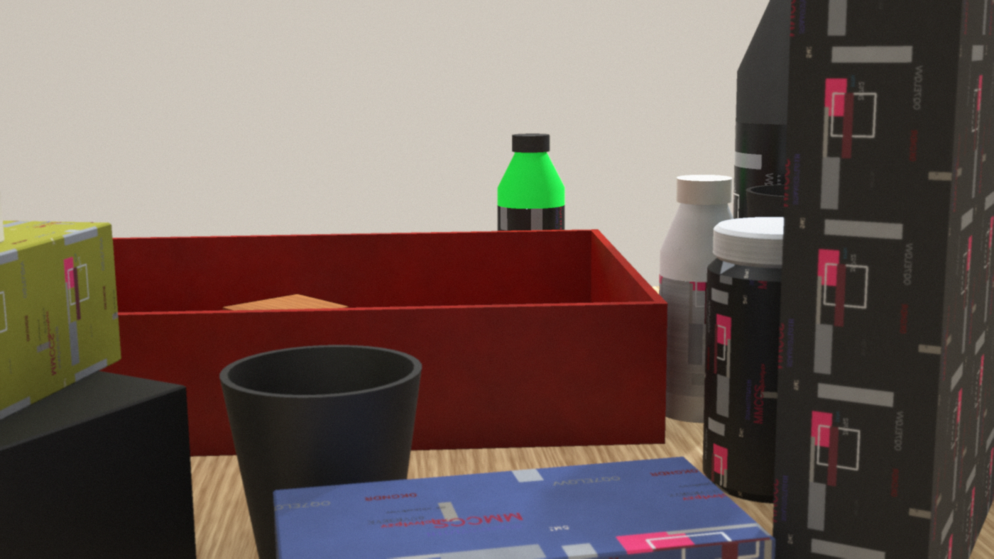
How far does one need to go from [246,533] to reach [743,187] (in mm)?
484

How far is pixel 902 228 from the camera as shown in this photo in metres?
0.373

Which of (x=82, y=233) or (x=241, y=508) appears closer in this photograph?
(x=82, y=233)

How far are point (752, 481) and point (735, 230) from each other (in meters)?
0.113

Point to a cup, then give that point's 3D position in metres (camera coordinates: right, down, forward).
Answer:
(318, 424), at (-0.066, 0.053, 0.442)

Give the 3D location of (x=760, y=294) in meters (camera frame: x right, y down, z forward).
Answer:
(0.115, 0.007, 0.523)

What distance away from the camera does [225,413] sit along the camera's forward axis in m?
0.613

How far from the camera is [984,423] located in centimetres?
48.9

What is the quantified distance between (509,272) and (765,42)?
24.2cm

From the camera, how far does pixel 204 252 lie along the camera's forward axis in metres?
0.852

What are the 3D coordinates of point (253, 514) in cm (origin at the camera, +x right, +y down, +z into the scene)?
(-9.5, 9.2, 47.1)

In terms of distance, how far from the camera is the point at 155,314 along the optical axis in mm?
601

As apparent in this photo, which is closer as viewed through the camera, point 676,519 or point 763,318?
point 676,519

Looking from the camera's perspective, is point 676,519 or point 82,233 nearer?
point 676,519

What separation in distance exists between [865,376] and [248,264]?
0.555 metres

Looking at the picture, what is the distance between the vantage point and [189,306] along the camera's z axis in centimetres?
85.8

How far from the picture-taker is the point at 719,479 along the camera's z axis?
0.551 metres

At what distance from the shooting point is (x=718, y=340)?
54.3cm
